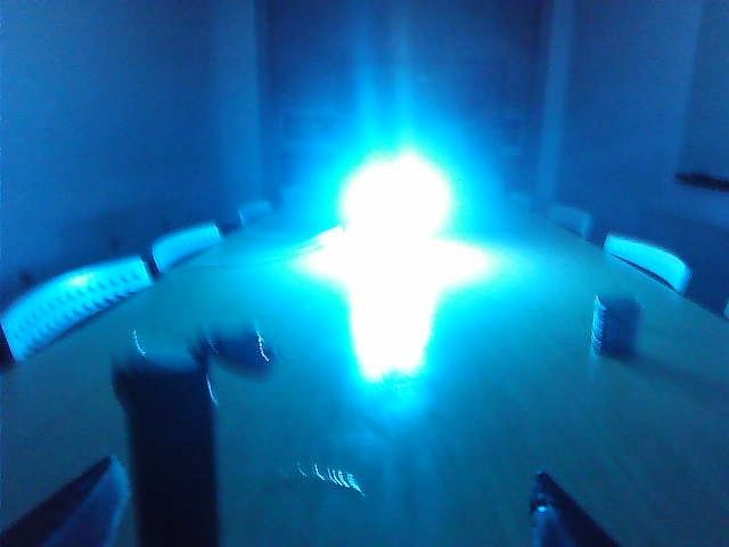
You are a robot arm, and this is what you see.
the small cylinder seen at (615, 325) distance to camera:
34.8 inches
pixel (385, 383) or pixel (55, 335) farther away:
pixel (55, 335)
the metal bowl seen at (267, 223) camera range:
can't see any metal bowl
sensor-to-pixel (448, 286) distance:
50.3 inches
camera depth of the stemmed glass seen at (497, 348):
not in view
